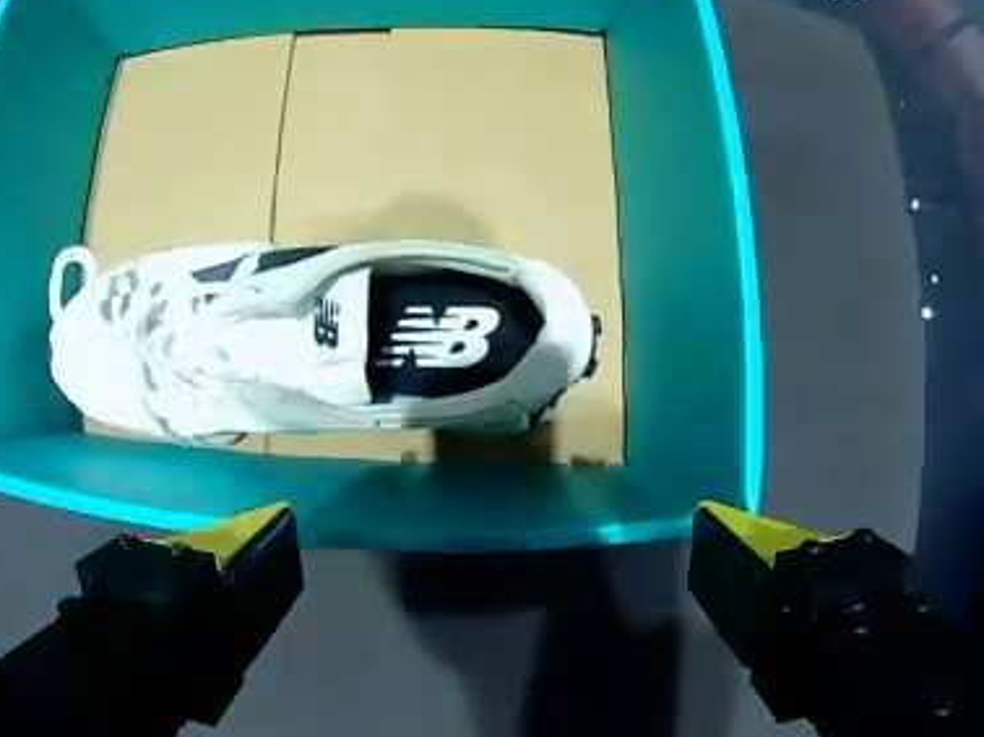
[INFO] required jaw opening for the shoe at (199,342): 7.1 centimetres
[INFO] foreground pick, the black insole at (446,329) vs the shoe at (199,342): the shoe
